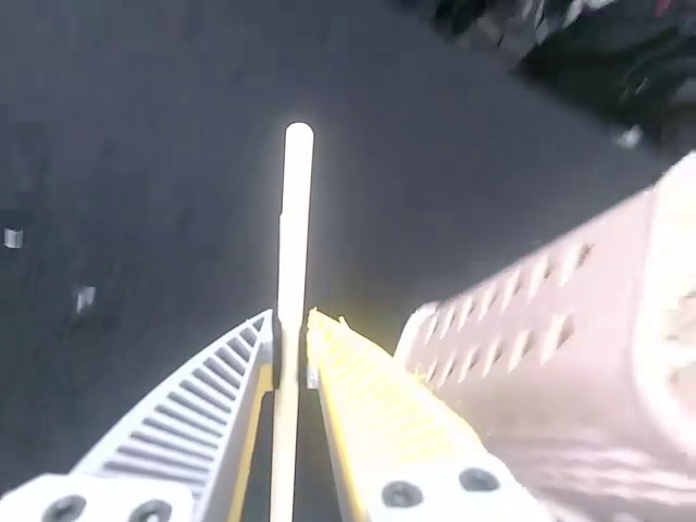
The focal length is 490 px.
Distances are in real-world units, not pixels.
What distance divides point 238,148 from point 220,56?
67 mm

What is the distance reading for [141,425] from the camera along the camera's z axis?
88mm

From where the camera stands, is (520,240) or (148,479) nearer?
(148,479)

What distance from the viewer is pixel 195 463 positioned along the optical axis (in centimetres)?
8.2

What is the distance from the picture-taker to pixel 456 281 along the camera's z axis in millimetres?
299

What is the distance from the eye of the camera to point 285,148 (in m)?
0.299

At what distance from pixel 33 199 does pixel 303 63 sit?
18.1 centimetres

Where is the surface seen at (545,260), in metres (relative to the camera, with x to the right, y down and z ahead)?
(0.074, 0.002, 0.175)

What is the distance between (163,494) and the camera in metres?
0.070

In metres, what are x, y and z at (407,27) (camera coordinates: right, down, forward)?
(0.053, -0.168, 0.368)

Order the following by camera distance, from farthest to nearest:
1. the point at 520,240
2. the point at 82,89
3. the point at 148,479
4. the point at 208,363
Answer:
the point at 520,240 > the point at 82,89 > the point at 208,363 > the point at 148,479

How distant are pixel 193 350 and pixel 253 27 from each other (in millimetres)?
214

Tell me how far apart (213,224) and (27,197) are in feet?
0.293

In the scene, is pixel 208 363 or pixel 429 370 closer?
pixel 208 363

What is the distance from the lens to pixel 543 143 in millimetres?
364

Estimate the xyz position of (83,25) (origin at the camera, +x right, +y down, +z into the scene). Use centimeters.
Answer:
(-14.7, -13.4, 29.0)

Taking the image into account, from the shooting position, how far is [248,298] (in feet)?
0.843

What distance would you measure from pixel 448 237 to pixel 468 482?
242 millimetres

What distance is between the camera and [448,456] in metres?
0.081

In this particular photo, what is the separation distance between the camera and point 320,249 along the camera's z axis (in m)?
0.281

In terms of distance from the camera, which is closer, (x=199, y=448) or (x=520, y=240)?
(x=199, y=448)

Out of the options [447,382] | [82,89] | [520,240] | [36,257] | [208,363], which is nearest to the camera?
[208,363]

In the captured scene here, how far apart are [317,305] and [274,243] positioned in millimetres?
42
